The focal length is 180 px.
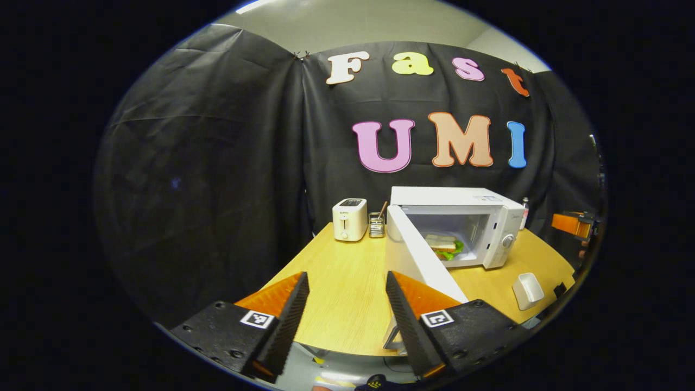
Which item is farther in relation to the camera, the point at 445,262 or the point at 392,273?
the point at 445,262

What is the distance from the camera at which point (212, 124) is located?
1.317 feet

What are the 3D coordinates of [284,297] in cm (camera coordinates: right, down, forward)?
(-4.2, 7.4, 9.3)

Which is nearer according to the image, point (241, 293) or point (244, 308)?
point (244, 308)

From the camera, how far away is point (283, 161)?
761mm

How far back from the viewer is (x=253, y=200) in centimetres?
59.7

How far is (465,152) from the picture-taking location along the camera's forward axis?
25.97 inches

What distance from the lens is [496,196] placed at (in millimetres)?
397

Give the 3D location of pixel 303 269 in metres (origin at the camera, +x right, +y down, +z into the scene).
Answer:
(-0.139, 0.251, 0.494)

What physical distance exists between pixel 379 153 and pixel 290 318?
0.816 meters

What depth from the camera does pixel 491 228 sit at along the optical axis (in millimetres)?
351

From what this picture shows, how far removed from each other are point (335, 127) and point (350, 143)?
0.421 feet

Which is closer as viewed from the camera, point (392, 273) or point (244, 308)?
point (244, 308)

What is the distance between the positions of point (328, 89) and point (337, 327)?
3.628 ft

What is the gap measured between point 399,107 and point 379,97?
0.392ft

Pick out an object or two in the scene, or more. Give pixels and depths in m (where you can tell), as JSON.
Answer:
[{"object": "white toaster", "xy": [350, 219], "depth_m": 0.655}, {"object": "empty white tray", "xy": [526, 290]}, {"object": "white microwave", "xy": [491, 209], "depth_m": 0.338}, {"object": "wire utensil holder", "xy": [377, 224]}]

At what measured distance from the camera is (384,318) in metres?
0.289

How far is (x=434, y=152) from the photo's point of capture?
0.712m
